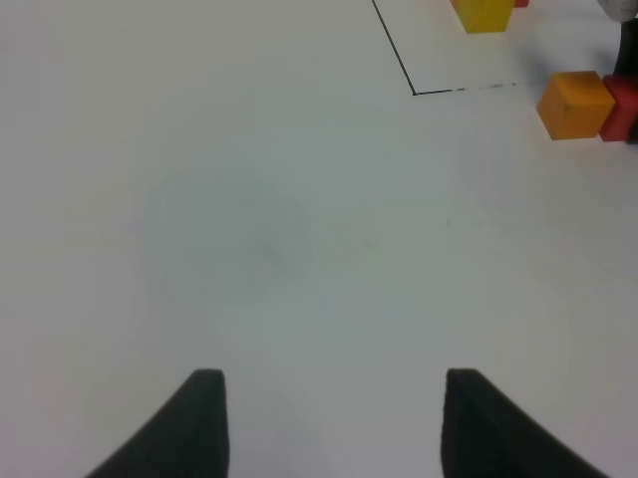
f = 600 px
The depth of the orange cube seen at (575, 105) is 494 mm.
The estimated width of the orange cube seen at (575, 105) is 62 mm.
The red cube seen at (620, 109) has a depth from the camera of 498 mm.
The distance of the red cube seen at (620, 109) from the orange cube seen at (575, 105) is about 38 mm.
